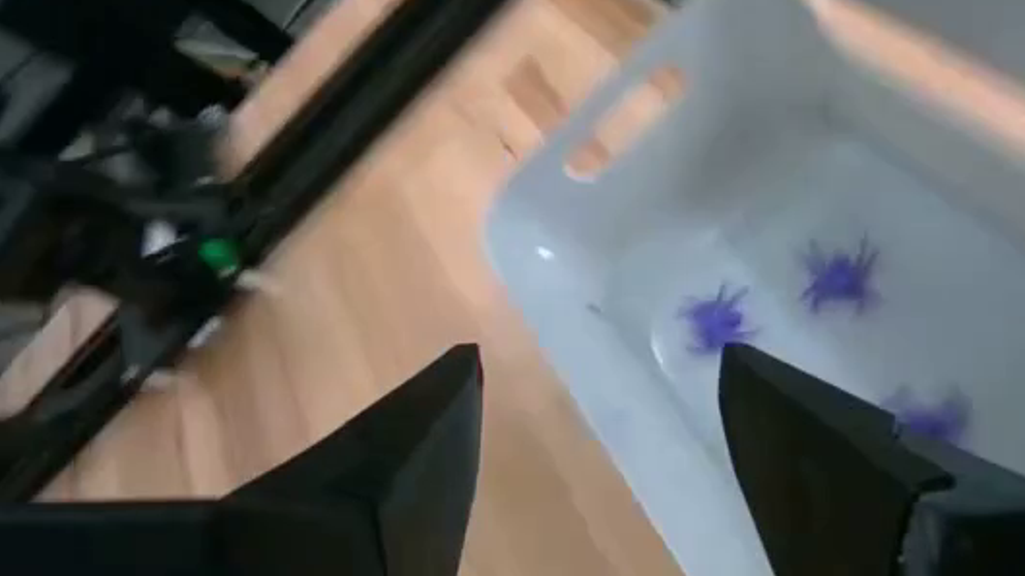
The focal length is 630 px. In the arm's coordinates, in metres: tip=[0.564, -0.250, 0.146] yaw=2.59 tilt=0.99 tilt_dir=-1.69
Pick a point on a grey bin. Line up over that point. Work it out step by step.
Grey bin: pixel (559, 245)
Where the gripper would land: (800, 485)
Offset right in the image ≈ -0.062 m
Offset up in the image ≈ 0.086 m
Image right, in the arm's axes = (cos(yaw), sin(yaw)) = (cos(2.59), sin(2.59)) = (-0.852, 0.524)
Image up, in the arm's axes = (-sin(yaw), cos(yaw)) = (-0.524, -0.852)
Move = offset right × image right + offset up × image up = -0.062 × (-0.852, 0.524) + 0.086 × (-0.524, -0.852) = (0.008, -0.106) m
Goal = tip + move = (0.564, -0.250) + (0.008, -0.106) = (0.572, -0.356) m
Length of the move = √(0.008² + (-0.106)²) = 0.106 m
Lined up to begin with (within 0.02 m)? 0.106 ≥ 0.02, so no
